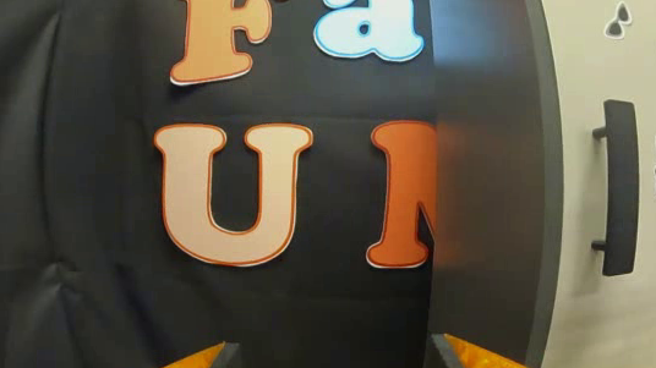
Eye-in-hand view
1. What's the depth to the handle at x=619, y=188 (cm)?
23.0 centimetres.
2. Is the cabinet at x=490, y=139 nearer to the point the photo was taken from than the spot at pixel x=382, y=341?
yes
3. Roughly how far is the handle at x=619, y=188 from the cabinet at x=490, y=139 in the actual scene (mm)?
roughly 172 millimetres
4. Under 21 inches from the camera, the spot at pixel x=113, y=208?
no
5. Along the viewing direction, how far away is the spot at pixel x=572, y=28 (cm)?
Looks like 26.8 centimetres.
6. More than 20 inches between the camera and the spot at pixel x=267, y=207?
yes
